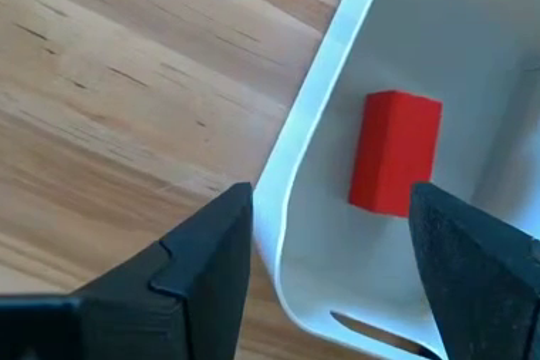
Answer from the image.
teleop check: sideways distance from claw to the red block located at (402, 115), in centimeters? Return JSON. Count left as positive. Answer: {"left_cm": -4.3}
